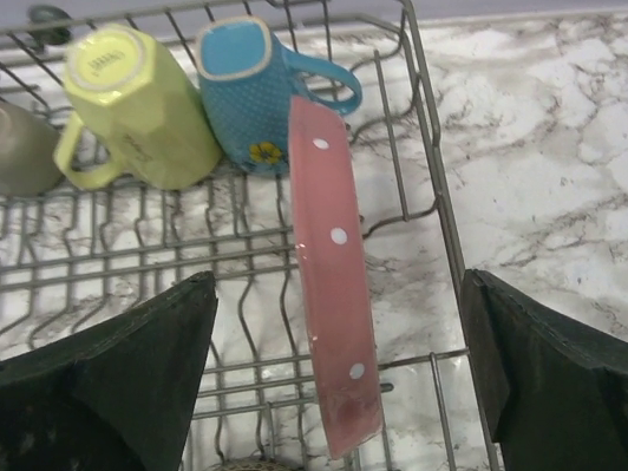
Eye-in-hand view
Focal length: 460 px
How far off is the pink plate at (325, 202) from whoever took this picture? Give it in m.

~0.182 m

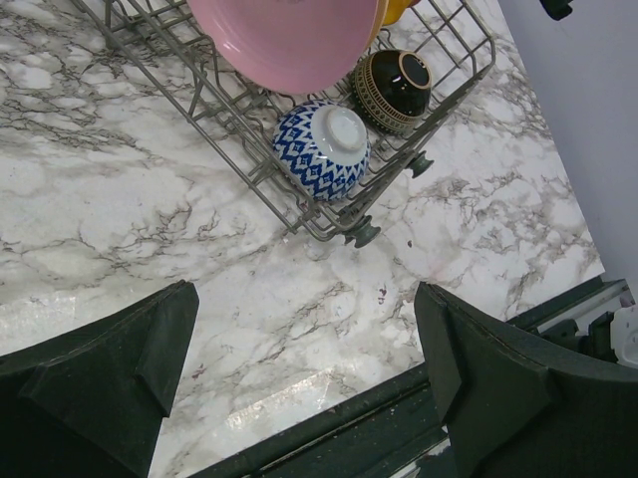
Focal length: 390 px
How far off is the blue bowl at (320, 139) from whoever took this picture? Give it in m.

~0.392 m

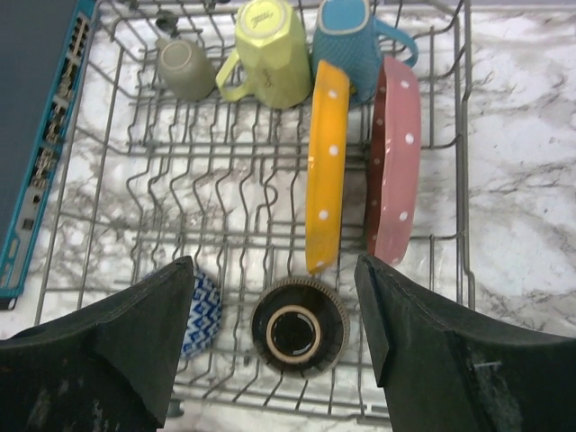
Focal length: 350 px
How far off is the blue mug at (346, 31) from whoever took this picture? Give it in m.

~0.338 m

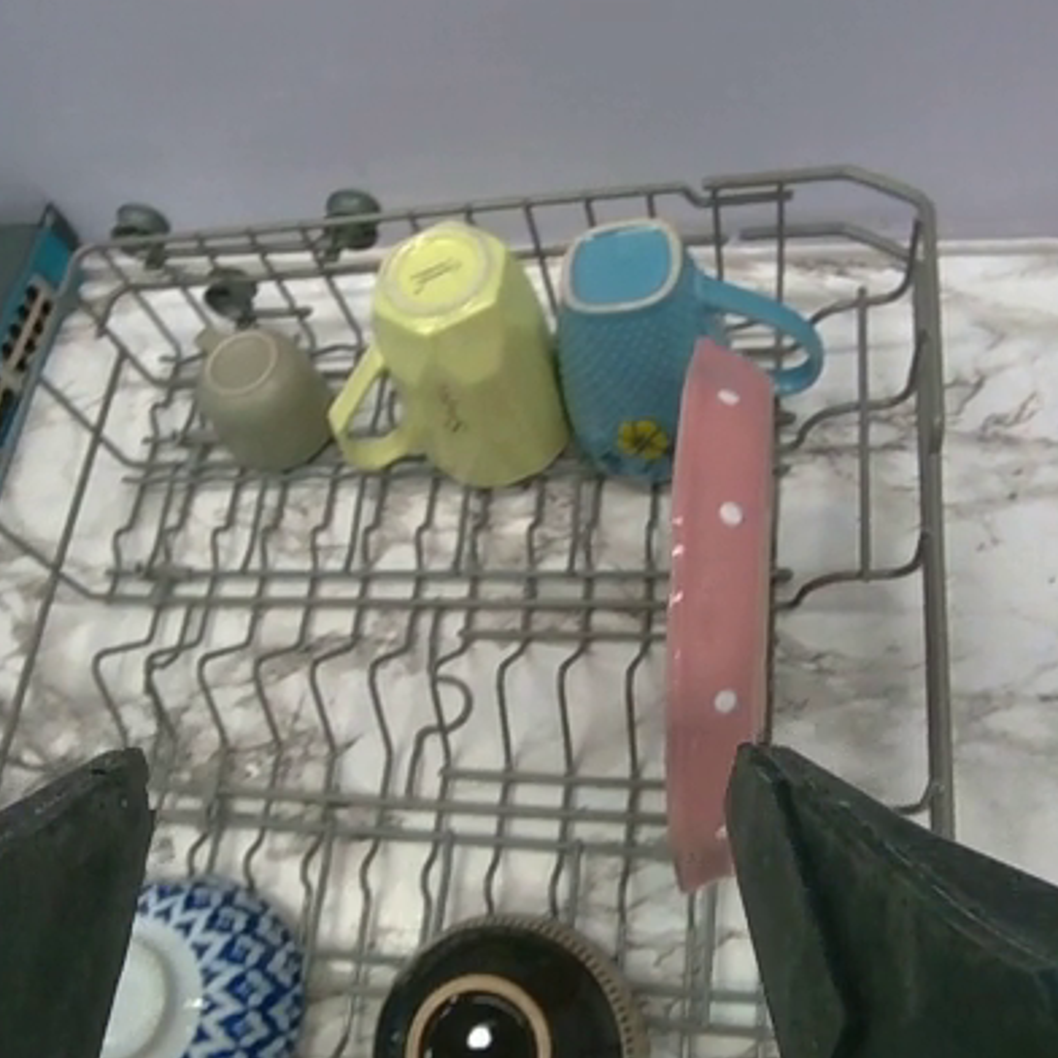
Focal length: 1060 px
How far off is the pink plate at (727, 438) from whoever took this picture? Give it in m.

~0.313 m

